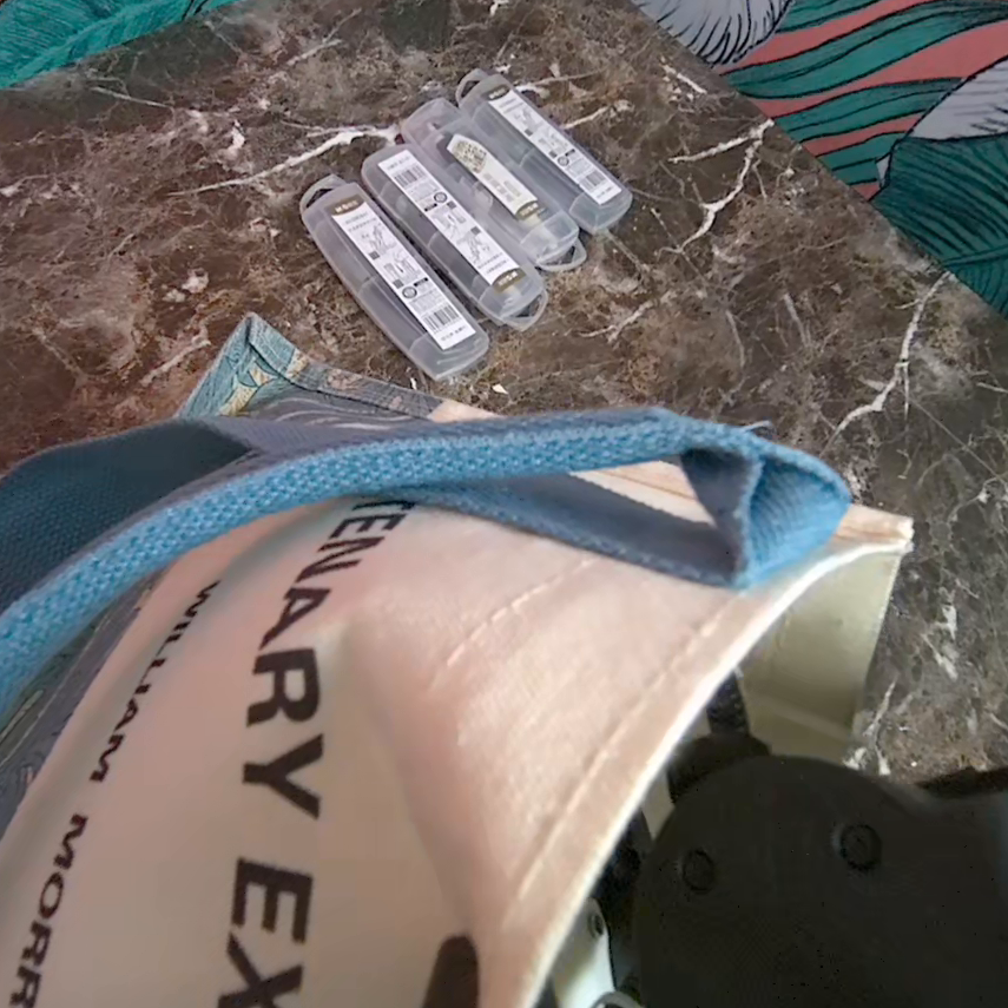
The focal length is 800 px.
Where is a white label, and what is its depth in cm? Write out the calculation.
Pixel: (520, 113)
Edge pixels: (497, 93), (614, 198)
Span in pixels = √((614 − 497)² + (198 − 93)²) = 157 px
Physical span ≈ 10.6 cm
Depth = focal length × physical span ÷ span in pixels = 800 × 10.6 ÷ 157 = 54.0 cm
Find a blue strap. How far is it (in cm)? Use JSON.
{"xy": [480, 467], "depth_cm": 11.8}
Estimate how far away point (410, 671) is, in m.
0.103
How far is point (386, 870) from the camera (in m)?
0.095
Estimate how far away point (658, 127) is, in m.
0.603
